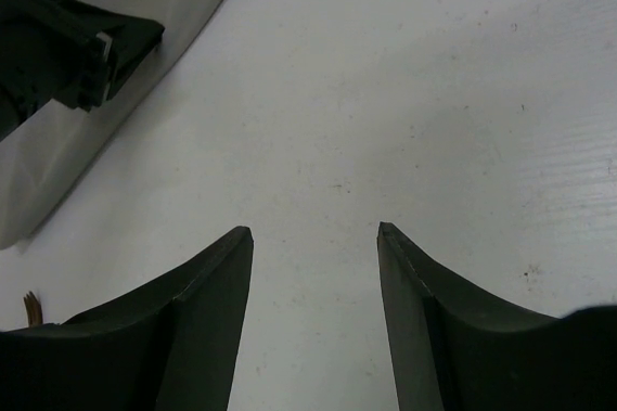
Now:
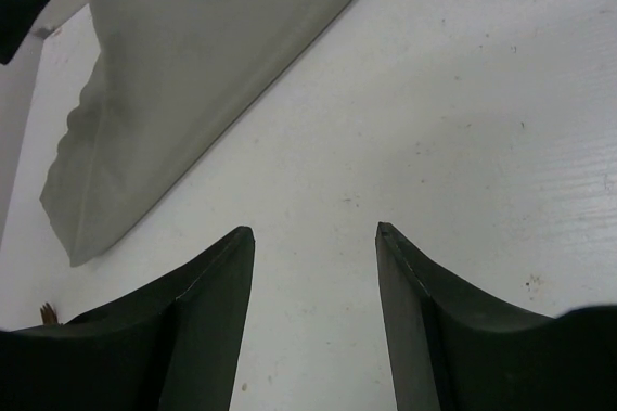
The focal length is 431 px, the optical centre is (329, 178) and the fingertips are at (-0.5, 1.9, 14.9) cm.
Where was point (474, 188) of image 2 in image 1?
[471, 173]
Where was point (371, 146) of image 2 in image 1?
[363, 130]
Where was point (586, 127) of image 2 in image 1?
[589, 109]
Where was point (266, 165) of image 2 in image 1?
[253, 149]
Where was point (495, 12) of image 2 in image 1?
out of view
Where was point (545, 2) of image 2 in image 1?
out of view
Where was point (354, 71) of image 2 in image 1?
[344, 49]
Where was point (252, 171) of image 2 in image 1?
[238, 156]
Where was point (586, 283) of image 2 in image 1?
[587, 273]
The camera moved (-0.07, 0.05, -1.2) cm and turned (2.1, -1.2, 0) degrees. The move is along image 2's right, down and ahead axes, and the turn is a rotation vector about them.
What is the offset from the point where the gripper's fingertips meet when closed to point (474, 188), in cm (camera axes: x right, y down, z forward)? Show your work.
Same point in image 1: (471, 173)
Lens distortion: small
Corrected for the turn = (471, 173) rotated by (-2.1, 1.2, 0) degrees = (481, 189)
Disparity in x = 481 - 474 = 7 px, too small to triangulate
Depth ~ 22.1 cm
Right of the camera = (x - centre x) * depth / focal length = (474 - 329) * 22.1 / 431 = 7.4 cm
Down from the camera = (y - centre y) * depth / focal length = (188 - 178) * 22.1 / 431 = 0.5 cm
Offset = (right, down, depth) - fingertips = (7.4, 0.5, 22.1) - (-0.5, 1.9, 14.9) = (7.9, -1.4, 7.2) cm
Is that point where the fingertips would close? no
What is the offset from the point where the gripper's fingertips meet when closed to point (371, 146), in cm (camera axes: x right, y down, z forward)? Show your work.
Same point in image 1: (363, 130)
Lens distortion: small
Corrected for the turn = (363, 130) rotated by (-2.1, 1.2, 0) degrees = (372, 146)
Disparity in x = 372 - 371 = 1 px, too small to triangulate
Depth ~ 26.6 cm
Right of the camera = (x - centre x) * depth / focal length = (371 - 329) * 26.6 / 431 = 2.6 cm
Down from the camera = (y - centre y) * depth / focal length = (146 - 178) * 26.6 / 431 = -2.0 cm
Offset = (right, down, depth) - fingertips = (2.6, -2.0, 26.6) - (-0.5, 1.9, 14.9) = (3.1, -3.9, 11.7) cm
Is that point where the fingertips would close? no
